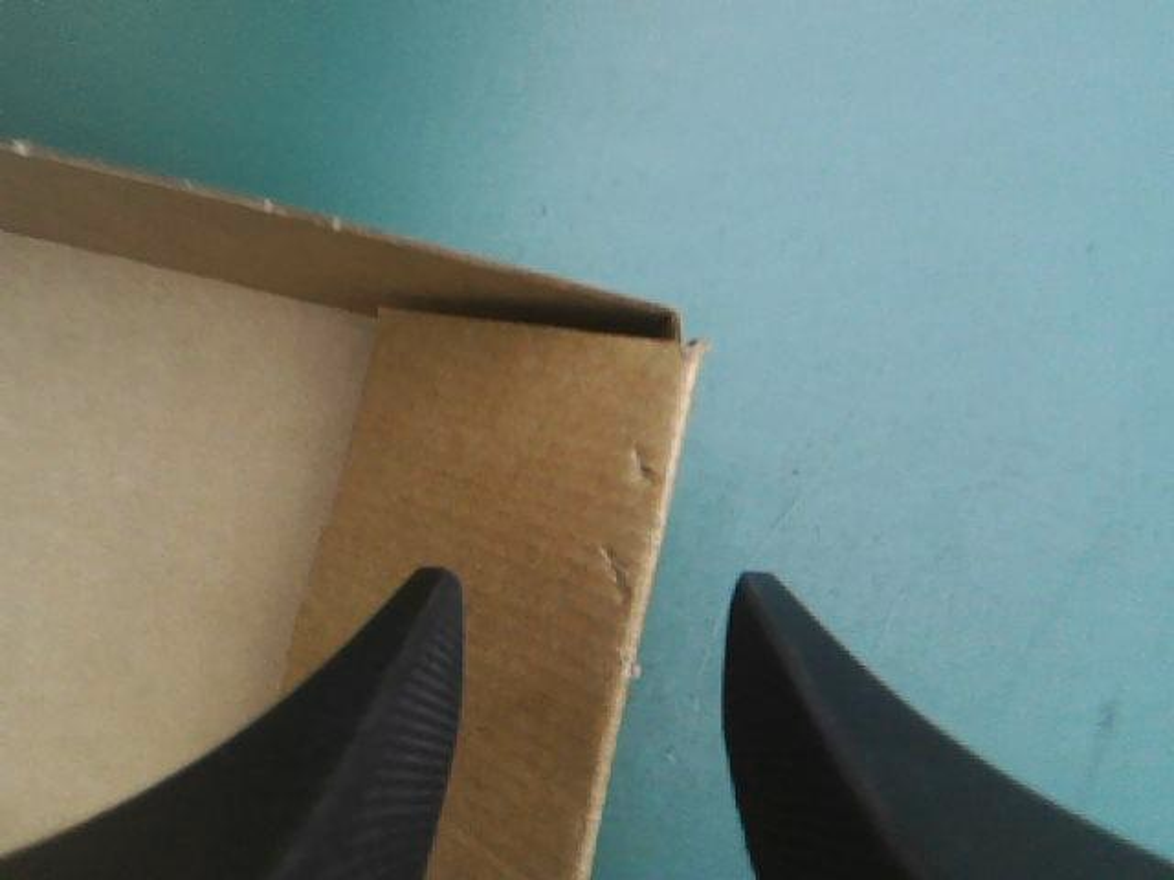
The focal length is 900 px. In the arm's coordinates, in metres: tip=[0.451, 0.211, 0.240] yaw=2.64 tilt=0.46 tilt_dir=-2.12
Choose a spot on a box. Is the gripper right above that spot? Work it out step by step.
Box: at (270, 411)
Going straight down, the gripper lands at: (574, 554)
Gap right in the image ≈ -0.089 m
Gap up in the image ≈ 0.039 m
Image right, in the arm's axes = (cos(yaw), sin(yaw)) = (cos(2.64), sin(2.64)) = (-0.877, 0.481)
Image up, in the arm's axes = (-sin(yaw), cos(yaw)) = (-0.481, -0.877)
Move = gap right × image right + gap up × image up = -0.089 × (-0.877, 0.481) + 0.039 × (-0.481, -0.877) = (0.059, -0.077) m
Goal = tip + move = (0.451, 0.211) + (0.059, -0.077) = (0.510, 0.134) m
Distance to move = √(0.059² + (-0.077)²) = 0.097 m
Lined up (within 0.02 m)? 0.097 ≥ 0.02, so no
